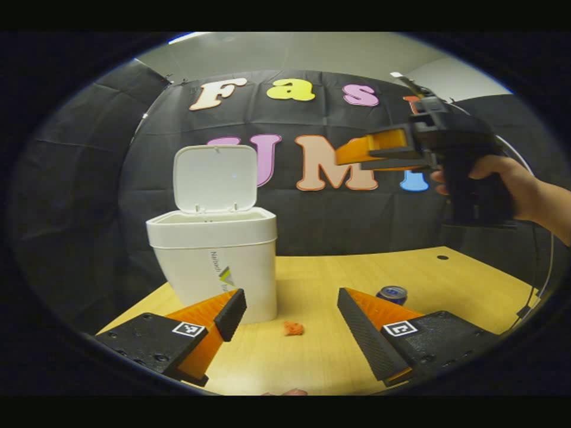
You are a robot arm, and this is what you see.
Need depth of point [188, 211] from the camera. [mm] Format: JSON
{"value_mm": 396}
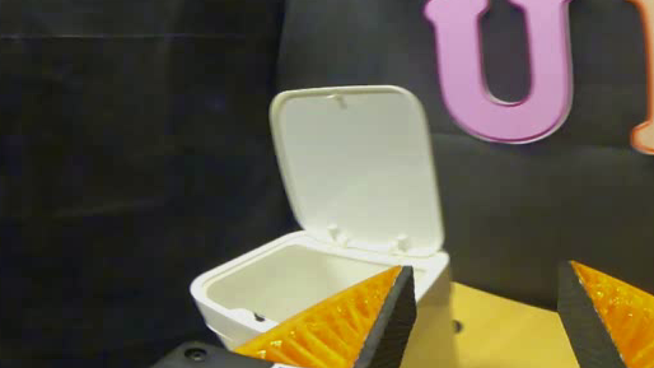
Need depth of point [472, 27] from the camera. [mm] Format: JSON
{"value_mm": 637}
